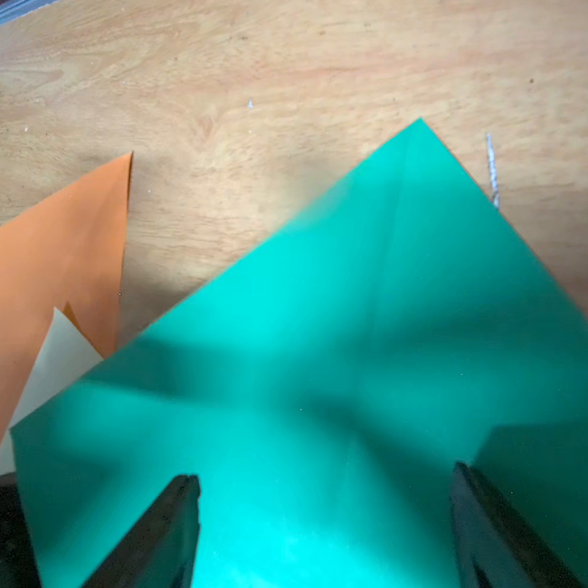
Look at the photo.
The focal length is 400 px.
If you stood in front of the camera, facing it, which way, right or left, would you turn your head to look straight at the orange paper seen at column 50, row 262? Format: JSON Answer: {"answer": "right"}
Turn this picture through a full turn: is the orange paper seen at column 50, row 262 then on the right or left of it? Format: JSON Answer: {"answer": "left"}
